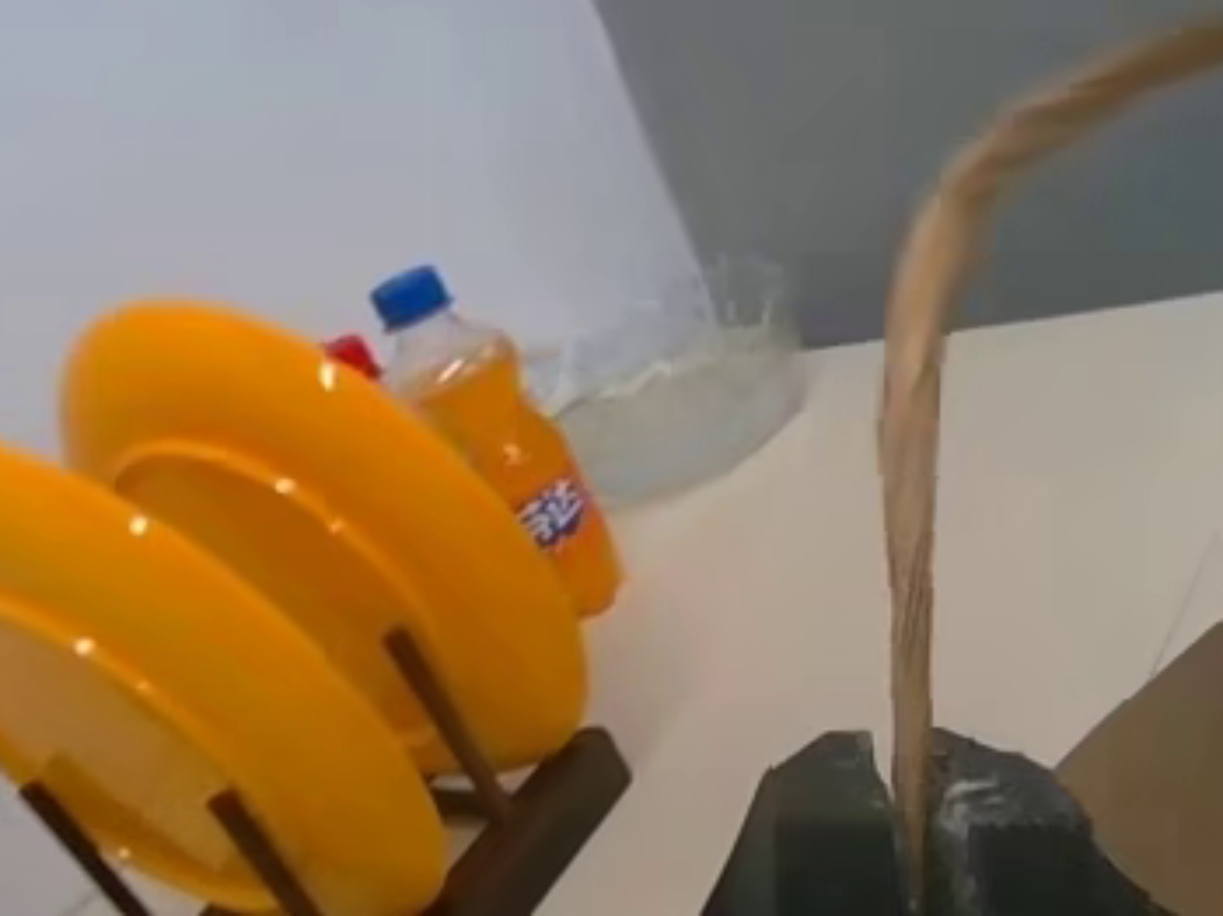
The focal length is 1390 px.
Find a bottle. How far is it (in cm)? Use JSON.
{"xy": [449, 365], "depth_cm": 51.4}
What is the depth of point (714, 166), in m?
0.786
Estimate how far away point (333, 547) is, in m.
0.373
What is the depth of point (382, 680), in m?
0.407
